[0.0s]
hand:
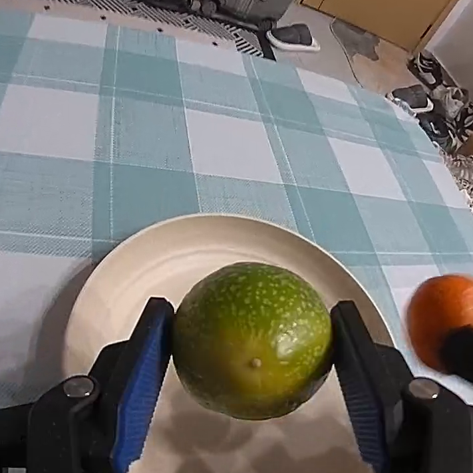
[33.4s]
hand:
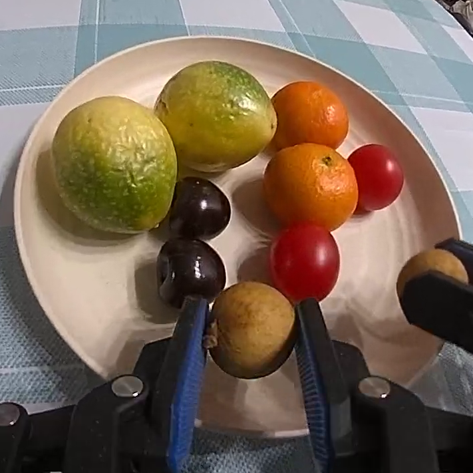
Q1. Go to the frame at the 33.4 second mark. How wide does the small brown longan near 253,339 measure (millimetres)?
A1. 24 mm

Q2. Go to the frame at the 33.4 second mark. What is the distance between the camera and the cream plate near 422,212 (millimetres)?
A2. 200 mm

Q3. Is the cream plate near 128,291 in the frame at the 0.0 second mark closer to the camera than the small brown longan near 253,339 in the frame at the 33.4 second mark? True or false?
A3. false

